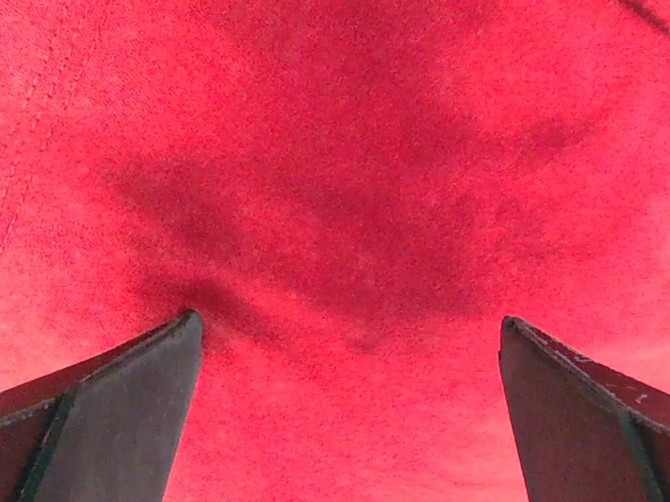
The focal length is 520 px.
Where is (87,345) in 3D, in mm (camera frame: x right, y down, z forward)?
(-71, 27, 153)

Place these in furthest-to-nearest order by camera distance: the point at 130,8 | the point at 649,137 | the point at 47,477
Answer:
the point at 649,137
the point at 130,8
the point at 47,477

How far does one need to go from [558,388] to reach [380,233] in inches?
2.54

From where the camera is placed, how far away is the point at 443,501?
0.210 m

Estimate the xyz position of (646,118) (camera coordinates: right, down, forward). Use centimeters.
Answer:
(8.5, -3.6, 13.7)

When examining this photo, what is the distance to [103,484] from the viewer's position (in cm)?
9.7

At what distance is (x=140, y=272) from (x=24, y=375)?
0.164 ft

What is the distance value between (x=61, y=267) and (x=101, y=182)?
1.08 inches

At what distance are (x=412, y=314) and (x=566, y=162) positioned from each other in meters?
0.063

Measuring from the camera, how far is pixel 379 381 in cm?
17.3

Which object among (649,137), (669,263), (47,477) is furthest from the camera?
(669,263)

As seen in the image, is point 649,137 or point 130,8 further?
point 649,137

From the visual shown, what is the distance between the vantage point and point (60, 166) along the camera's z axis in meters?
0.127

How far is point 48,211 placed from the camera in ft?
0.434

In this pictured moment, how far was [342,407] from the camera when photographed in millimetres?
176

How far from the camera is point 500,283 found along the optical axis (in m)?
0.158

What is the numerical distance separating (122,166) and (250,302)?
50 millimetres

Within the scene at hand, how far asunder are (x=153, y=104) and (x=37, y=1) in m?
0.028

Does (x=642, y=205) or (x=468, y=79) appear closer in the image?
(x=468, y=79)

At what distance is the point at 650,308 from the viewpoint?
171mm

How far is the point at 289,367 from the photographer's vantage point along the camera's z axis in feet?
0.542

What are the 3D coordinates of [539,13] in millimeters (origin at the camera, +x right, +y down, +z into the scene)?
(48, -56, 121)

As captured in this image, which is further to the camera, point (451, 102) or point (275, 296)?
point (275, 296)
